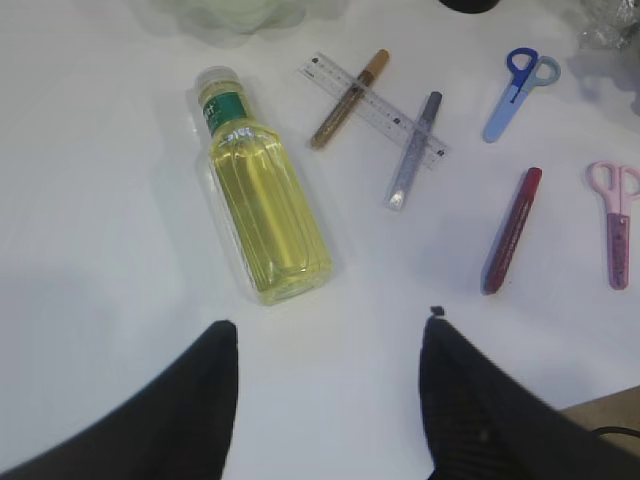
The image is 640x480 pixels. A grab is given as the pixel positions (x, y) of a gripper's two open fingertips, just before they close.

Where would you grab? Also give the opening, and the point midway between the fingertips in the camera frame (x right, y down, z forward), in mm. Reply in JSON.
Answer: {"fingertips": [[207, 193], [299, 165]], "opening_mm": 80, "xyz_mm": [-55, -37, 409]}

